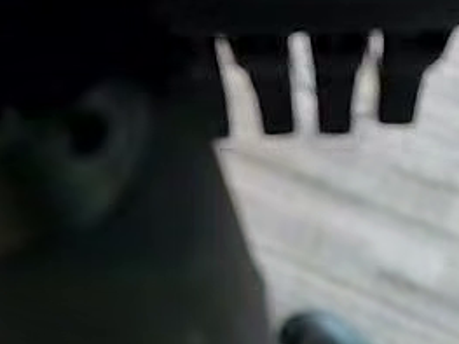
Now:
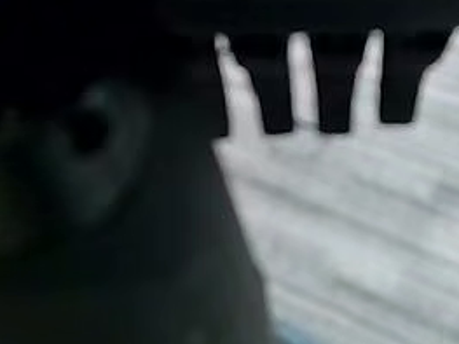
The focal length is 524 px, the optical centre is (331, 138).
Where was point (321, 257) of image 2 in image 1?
[364, 248]
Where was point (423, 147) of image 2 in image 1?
out of view
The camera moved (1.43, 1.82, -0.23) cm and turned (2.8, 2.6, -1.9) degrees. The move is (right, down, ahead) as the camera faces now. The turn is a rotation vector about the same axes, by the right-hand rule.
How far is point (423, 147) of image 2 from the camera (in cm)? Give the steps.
Match in image 1: out of view, so can't triangulate
Depth by eye ≈ 55.0 cm
